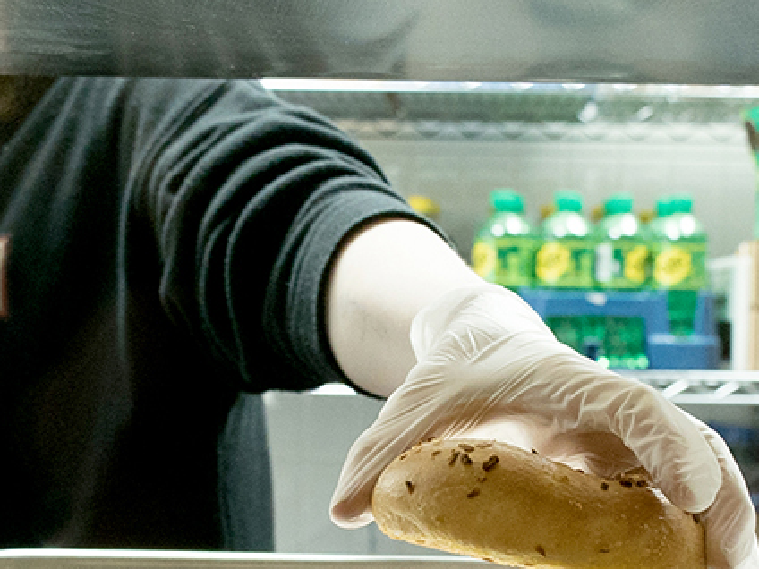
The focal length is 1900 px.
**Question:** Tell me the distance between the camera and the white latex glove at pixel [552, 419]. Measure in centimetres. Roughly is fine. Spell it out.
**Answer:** sixty-two centimetres

